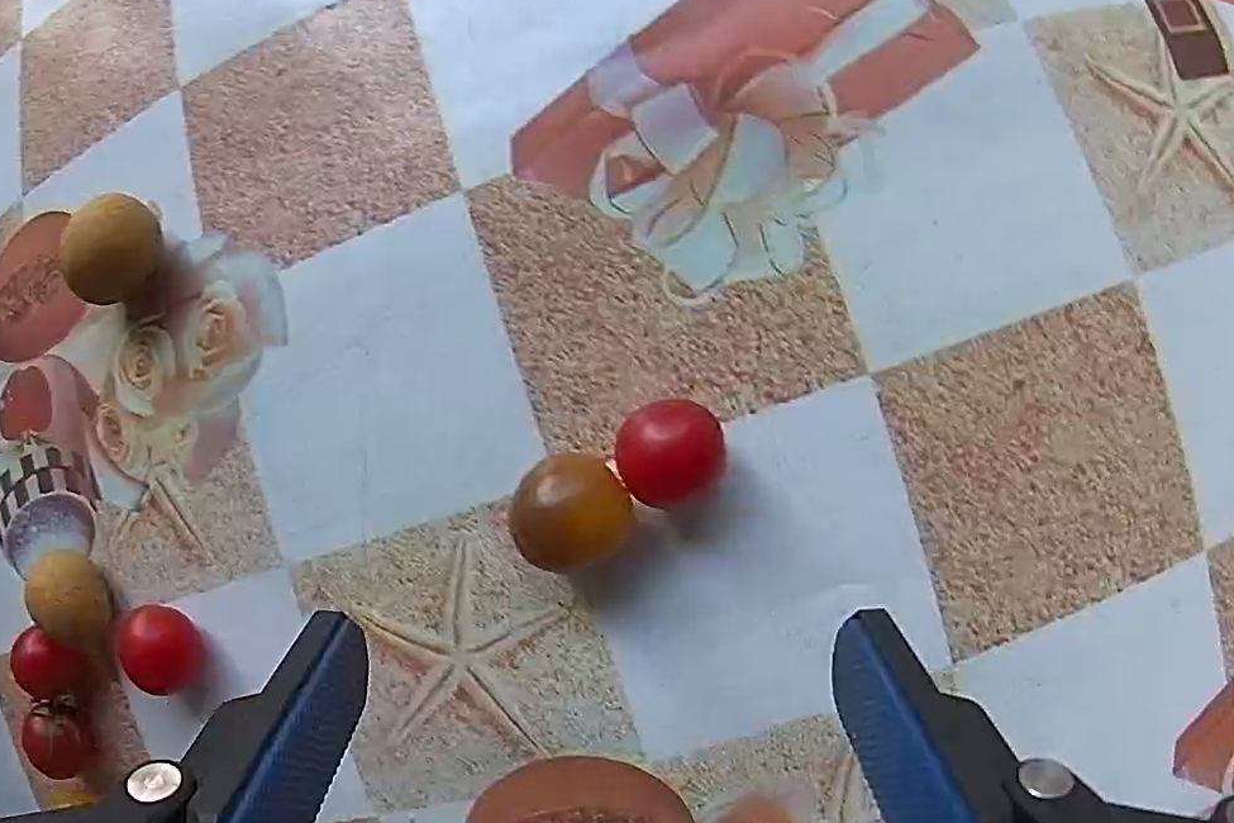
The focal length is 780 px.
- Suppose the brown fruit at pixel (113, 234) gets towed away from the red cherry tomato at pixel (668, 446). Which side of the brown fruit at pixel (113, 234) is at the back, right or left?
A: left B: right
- B
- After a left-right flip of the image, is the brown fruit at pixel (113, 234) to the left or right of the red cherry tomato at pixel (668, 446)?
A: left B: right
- B
